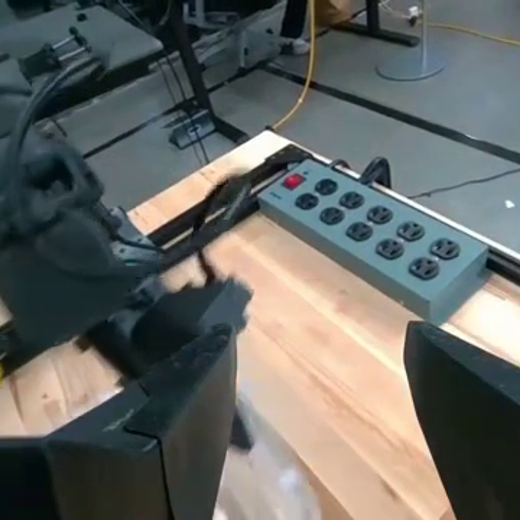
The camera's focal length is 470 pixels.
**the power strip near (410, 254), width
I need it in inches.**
4.7 in

